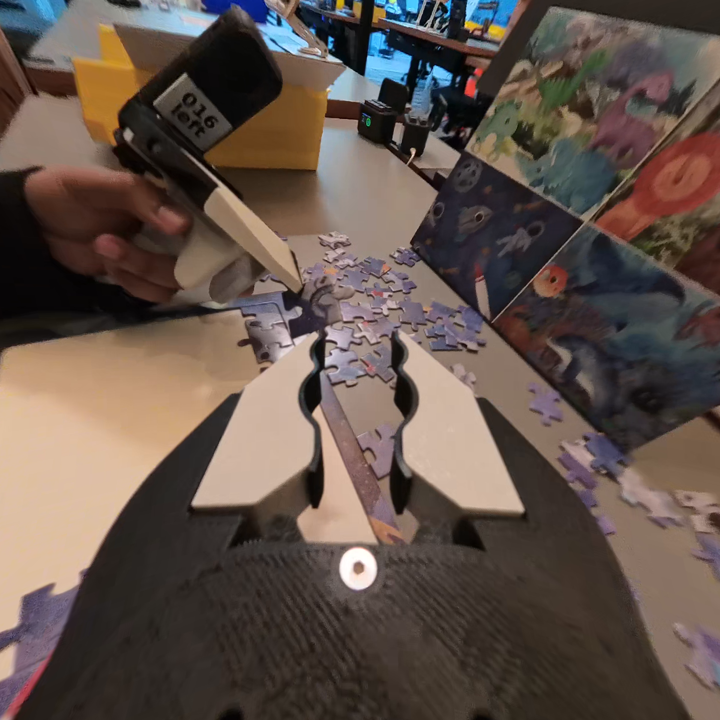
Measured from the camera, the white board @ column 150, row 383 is 20.8 cm away.
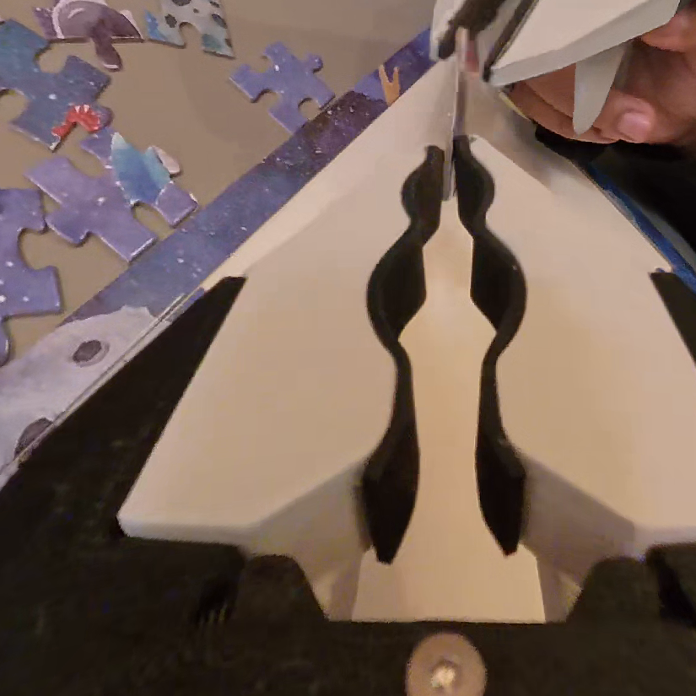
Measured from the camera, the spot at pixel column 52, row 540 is 7.3 cm away.
